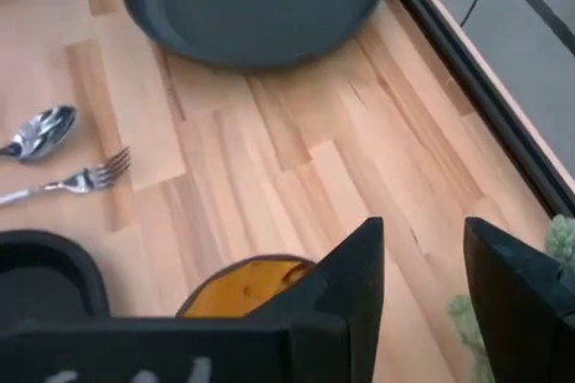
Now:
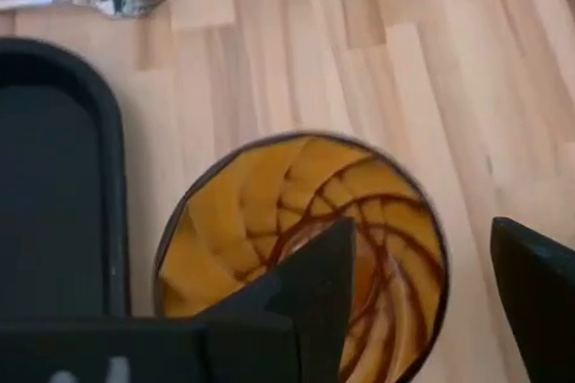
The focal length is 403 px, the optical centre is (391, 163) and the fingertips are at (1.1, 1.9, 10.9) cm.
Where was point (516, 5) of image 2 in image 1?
[408, 106]
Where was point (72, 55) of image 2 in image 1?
[50, 234]
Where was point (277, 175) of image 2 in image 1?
[239, 293]
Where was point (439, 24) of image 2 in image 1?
[351, 135]
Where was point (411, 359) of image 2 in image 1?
out of view
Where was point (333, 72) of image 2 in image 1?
[273, 193]
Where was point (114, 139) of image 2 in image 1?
[98, 295]
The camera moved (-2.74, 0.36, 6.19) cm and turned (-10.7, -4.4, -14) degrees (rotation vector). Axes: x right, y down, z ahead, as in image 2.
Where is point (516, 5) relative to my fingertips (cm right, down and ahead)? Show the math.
In image 1: (408, 106)
Lens distortion: small
With the camera's turn undone = (408, 106) rotated by (10.7, 4.4, 14) degrees = (464, 36)
Shift in x = 464 - 516 = -52 px
Pixels from centre = 464 - 391 = 73 px
Depth = (focal length * move right - pixels from centre * move ahead) / shift = (403 * (-2.74) - 73 * 6.19) / (-52) = (-1104.22 - 451.87) / (-52) = -1556.09 / (-52) = 29.9 cm
Right of the camera = (x - centre x) * depth / focal length = (516 - 391) * 29.9 / 403 = 9.3 cm
Down from the camera = (y - centre y) * depth / focal length = (5 - 163) * 29.9 / 403 = -11.7 cm
From the fingertips = (right, down, depth) - fingertips = (9.3, -11.7, 29.9) - (1.1, 1.9, 10.9) = (8.2, -13.6, 19.0) cm
Between the fingers? no
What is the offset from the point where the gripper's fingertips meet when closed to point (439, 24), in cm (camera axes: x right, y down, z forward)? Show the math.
In image 1: (351, 135)
Lens distortion: small
With the camera's turn undone = (351, 135) rotated by (10.7, 4.4, 14) degrees = (399, 53)
Shift in x = 399 - 439 = -40 px
Pixels from centre = 399 - 391 = 8 px
Depth = (focal length * move right - pixels from centre * move ahead) / shift = (403 * (-2.74) - 8 * 6.19) / (-40) = (-1104.22 - 49.52) / (-40) = -1153.74 / (-40) = 28.8 cm
Right of the camera = (x - centre x) * depth / focal length = (439 - 391) * 28.8 / 403 = 3.4 cm
Down from the camera = (y - centre y) * depth / focal length = (24 - 163) * 28.8 / 403 = -9.9 cm
From the fingertips = (right, down, depth) - fingertips = (3.4, -9.9, 28.8) - (1.1, 1.9, 10.9) = (2.3, -11.8, 17.9) cm
Between the fingers? no
